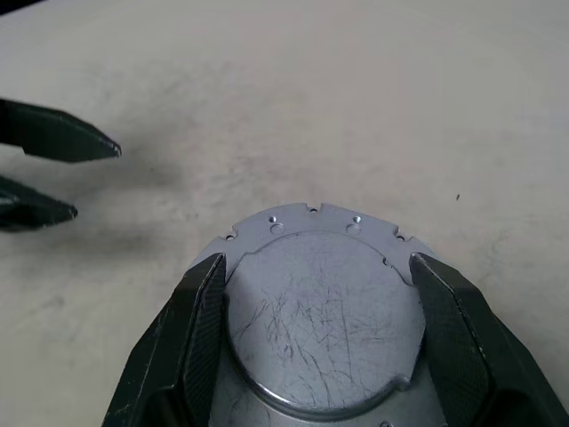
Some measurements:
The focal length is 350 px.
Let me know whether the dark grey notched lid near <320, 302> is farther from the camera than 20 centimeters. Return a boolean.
false
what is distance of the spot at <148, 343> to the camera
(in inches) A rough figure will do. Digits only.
3
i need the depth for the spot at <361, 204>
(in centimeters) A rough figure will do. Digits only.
16
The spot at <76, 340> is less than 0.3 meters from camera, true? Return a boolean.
true
